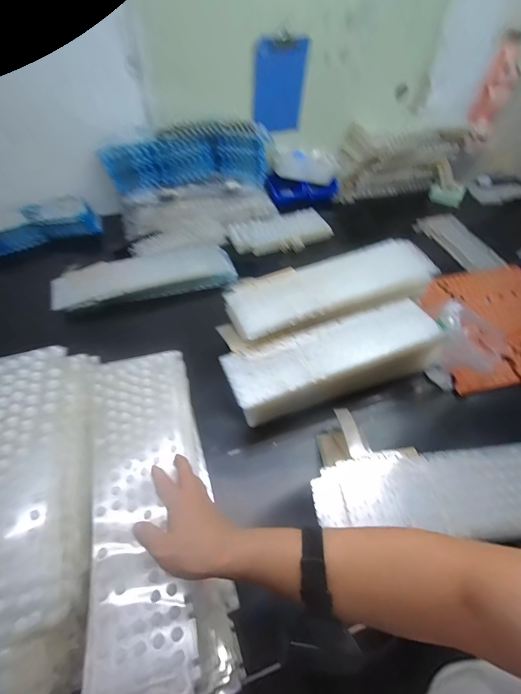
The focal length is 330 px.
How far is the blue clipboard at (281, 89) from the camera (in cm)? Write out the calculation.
Edges: (281, 36), (274, 132)
Real size ≈ 28.0 cm
Size in pixels = sqrt((281 - 274)^2 + (132 - 36)^2) = 96 px
Distance from the camera = focal length * real size / size in pixels = 330 * 28.0 / 96 = 96.2 cm
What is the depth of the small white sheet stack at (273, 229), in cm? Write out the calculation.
Edges: (232, 246), (329, 225)
Real size ≈ 31.2 cm
Size in pixels = sqrt((329 - 232)^2 + (246 - 225)^2) = 99 px
Distance from the camera = focal length * real size / size in pixels = 330 * 31.2 / 99 = 104.0 cm
